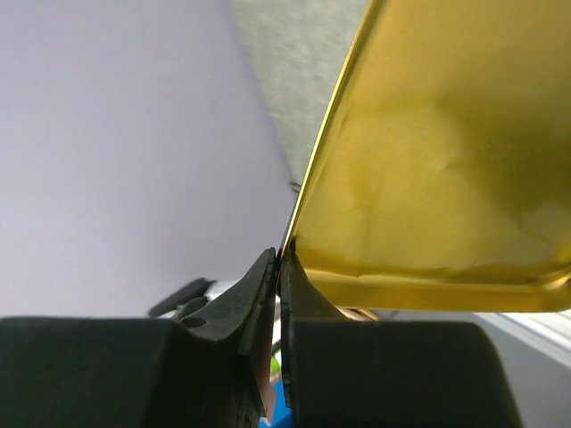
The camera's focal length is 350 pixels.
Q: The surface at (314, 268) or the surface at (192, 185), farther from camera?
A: surface at (192, 185)
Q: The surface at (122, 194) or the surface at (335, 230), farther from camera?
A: surface at (122, 194)
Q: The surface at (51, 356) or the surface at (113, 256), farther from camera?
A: surface at (113, 256)
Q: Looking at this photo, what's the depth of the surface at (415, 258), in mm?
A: 169
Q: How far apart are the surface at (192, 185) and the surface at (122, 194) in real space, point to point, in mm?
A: 142
